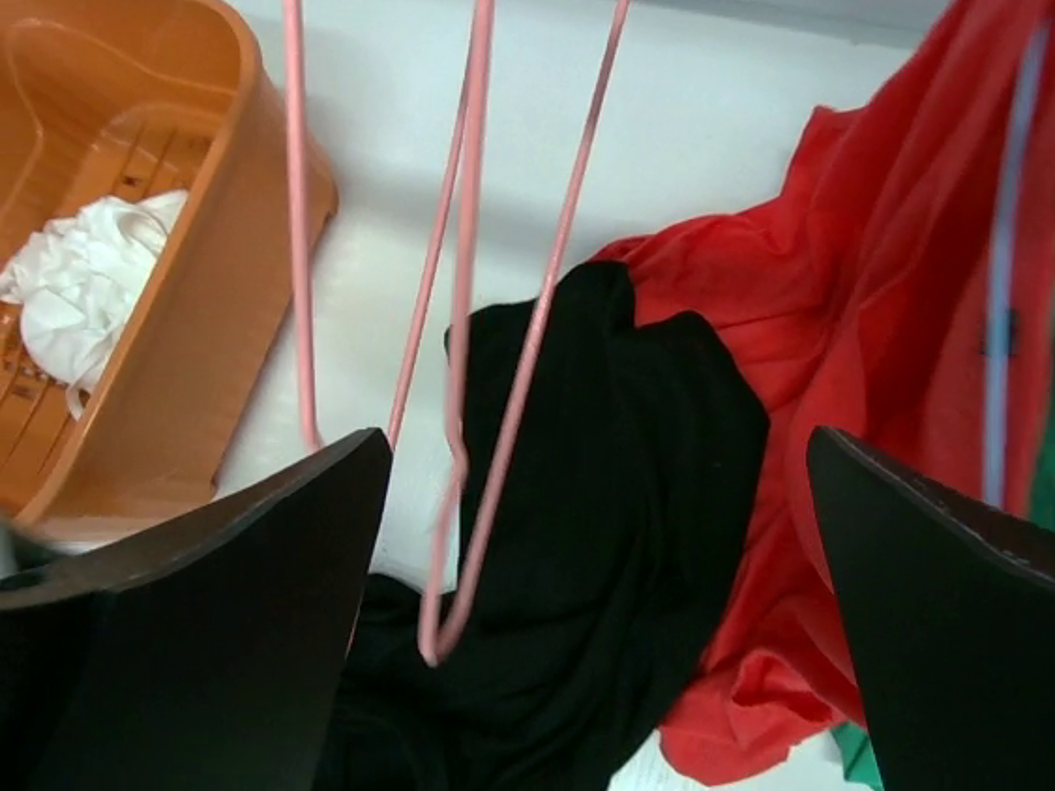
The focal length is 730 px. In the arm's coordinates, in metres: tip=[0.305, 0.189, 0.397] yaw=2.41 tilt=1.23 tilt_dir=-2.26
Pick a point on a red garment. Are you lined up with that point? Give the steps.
Red garment: pixel (855, 231)
Where the gripper would land if lowered straight down: (664, 566)
Gap right in the image ≈ 0.124 m
Gap up in the image ≈ 0.188 m
Image right, in the arm's axes = (cos(yaw), sin(yaw)) = (cos(2.41), sin(2.41)) = (-0.744, 0.668)
Image up, in the arm's axes = (-sin(yaw), cos(yaw)) = (-0.668, -0.744)
Move = gap right * image right + gap up * image up = 0.124 * (-0.744, 0.668) + 0.188 * (-0.668, -0.744) = (-0.218, -0.057) m
Target = tip + move = (0.305, 0.189) + (-0.218, -0.057) = (0.087, 0.132) m
Length of the move = sqrt((-0.218)^2 + (-0.057)^2) = 0.225 m
Lined up (within 0.02 m)? 0.225 >= 0.02, so no
